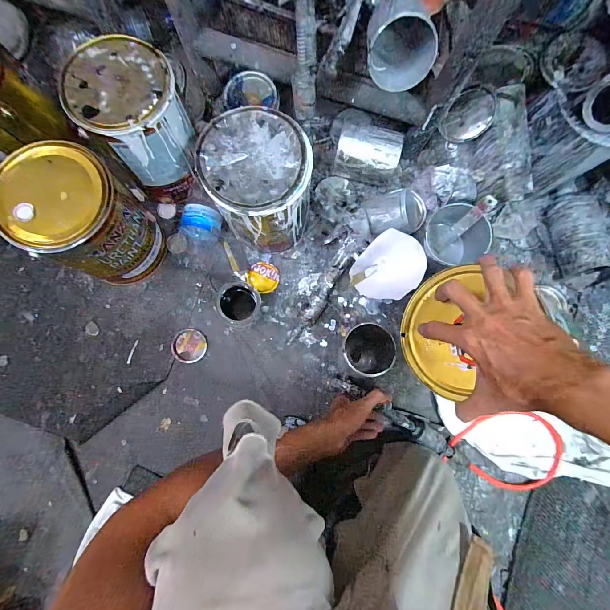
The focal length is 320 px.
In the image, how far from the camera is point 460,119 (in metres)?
0.57

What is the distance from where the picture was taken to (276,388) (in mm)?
614

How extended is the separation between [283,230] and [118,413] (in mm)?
468

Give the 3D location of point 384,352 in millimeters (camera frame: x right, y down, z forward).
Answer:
(140, 84, 563)

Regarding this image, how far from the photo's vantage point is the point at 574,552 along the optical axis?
61.1 centimetres

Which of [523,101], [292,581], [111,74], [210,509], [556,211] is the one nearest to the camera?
[292,581]

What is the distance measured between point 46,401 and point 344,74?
80.0 cm

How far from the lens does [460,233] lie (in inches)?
21.83

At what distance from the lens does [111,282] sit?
0.62 meters

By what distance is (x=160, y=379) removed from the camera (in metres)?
0.61

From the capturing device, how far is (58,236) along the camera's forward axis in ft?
1.45

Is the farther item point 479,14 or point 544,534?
point 544,534

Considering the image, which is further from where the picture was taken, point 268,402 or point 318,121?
point 318,121

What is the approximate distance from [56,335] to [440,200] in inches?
30.91

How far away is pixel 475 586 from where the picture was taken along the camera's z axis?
0.42 m

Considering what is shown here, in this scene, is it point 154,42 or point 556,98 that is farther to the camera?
point 154,42

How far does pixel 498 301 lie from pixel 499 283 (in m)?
0.02

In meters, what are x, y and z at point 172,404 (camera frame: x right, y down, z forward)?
(-0.254, 0.191, 0.616)

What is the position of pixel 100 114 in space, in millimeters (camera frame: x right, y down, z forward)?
(-291, -271, 458)

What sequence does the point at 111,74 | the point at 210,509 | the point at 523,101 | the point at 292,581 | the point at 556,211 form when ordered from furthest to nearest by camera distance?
1. the point at 556,211
2. the point at 523,101
3. the point at 111,74
4. the point at 210,509
5. the point at 292,581

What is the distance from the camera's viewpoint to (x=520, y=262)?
662mm

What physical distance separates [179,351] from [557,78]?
0.76 meters

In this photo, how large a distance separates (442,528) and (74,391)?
0.67 meters
